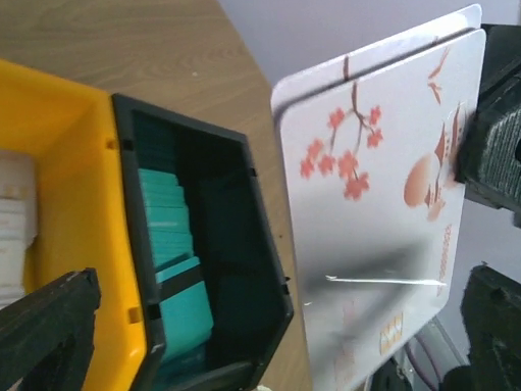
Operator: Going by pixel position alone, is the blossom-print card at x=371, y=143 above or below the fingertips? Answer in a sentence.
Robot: In the image, the blossom-print card at x=371, y=143 is above the fingertips.
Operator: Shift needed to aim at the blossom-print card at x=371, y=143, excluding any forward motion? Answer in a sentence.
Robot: Aiming the tool tip at the blossom-print card at x=371, y=143 without moving forward requires 1.6 centimeters to the right and 4.3 centimeters up.
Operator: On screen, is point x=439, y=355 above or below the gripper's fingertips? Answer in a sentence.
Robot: In the picture, point x=439, y=355 is below the gripper's fingertips.
